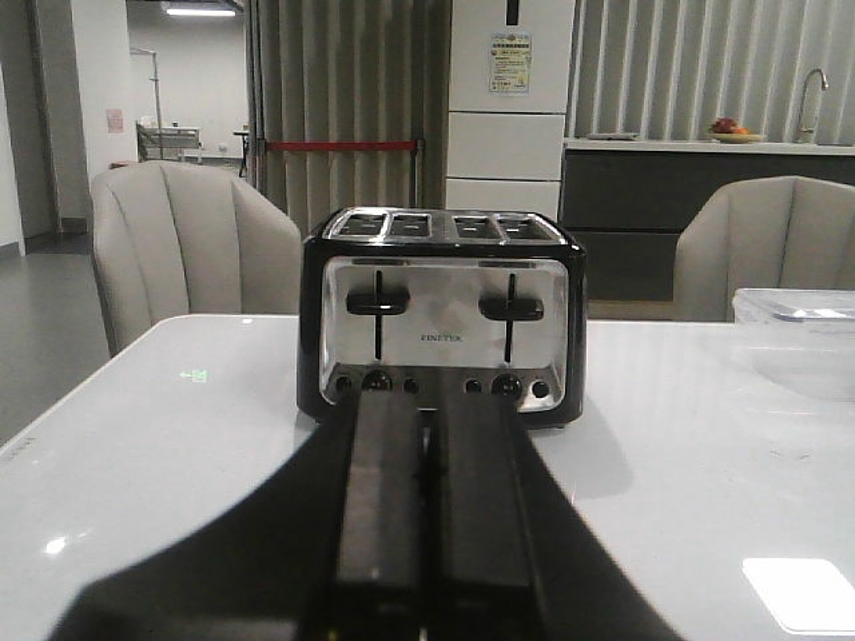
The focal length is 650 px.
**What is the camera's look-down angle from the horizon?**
about 17°

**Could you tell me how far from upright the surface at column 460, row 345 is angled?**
about 1°

